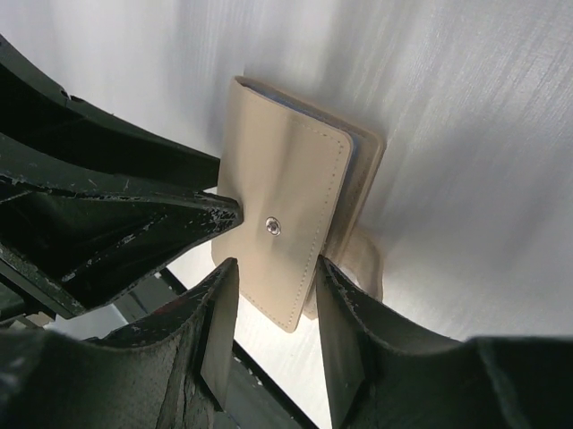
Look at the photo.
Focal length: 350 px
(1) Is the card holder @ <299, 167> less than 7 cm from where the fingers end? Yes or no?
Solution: Yes.
